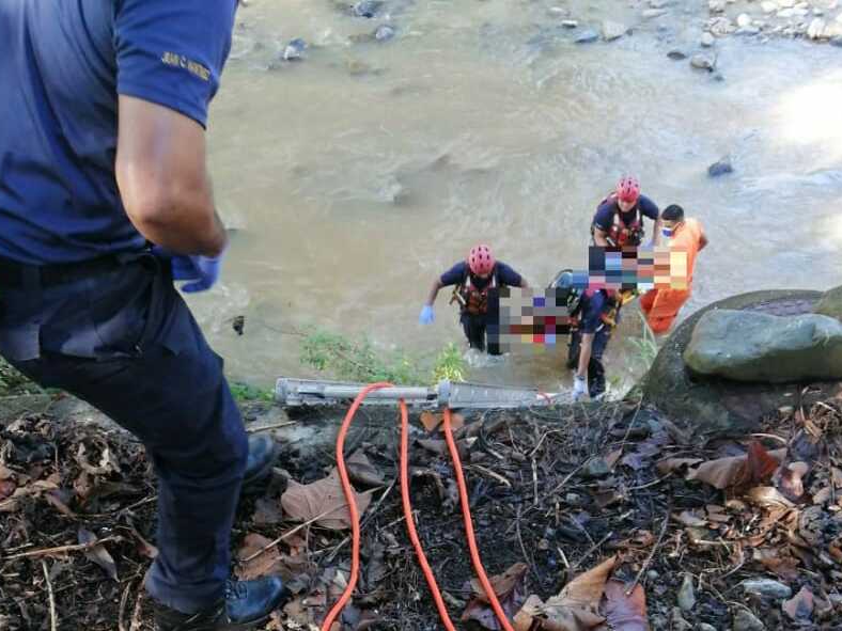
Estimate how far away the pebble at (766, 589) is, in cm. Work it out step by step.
Opposite edges: (741, 584), (791, 592)
True size: about 14.8 cm
Size in pixels = sqrt((791 - 741)^2 + (592 - 584)^2) = 51 px
Focal length: about 760 px
Depth = focal length * true size / size in pixels = 760 * 14.8 / 51 = 220.5 cm
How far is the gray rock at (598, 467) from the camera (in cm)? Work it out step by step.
Opposite edges: (582, 468), (612, 469)
True size: about 10.4 cm
Size in pixels = sqrt((612 - 582)^2 + (469 - 468)^2) = 30 px
Depth = focal length * true size / size in pixels = 760 * 10.4 / 30 = 263.5 cm
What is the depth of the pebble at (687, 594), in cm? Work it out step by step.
Opposite edges: (685, 574), (689, 610)
True size: about 10.6 cm
Size in pixels = sqrt((689 - 685)^2 + (610 - 574)^2) = 36 px
Depth = focal length * true size / size in pixels = 760 * 10.6 / 36 = 223.8 cm
